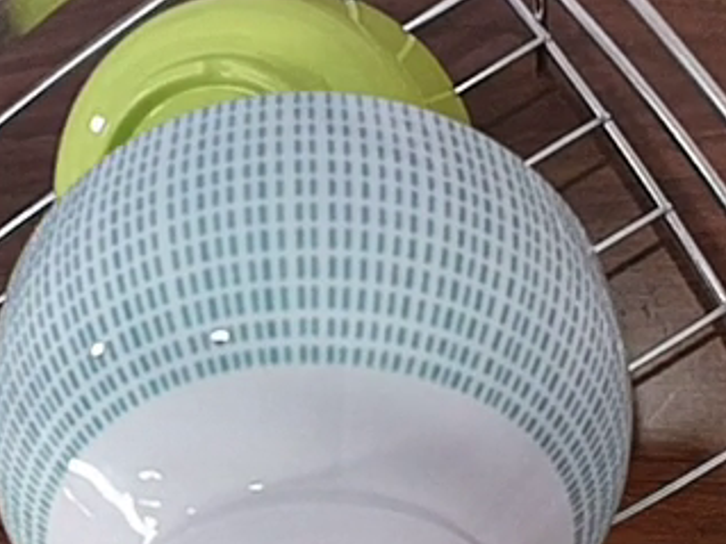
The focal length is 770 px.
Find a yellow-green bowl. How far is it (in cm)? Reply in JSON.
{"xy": [235, 44], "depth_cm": 16.4}
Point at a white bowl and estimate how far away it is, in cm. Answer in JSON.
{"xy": [310, 406], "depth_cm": 8.1}
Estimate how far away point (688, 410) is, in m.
0.183
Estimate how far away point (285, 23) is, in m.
0.165
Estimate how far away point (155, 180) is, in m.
0.095
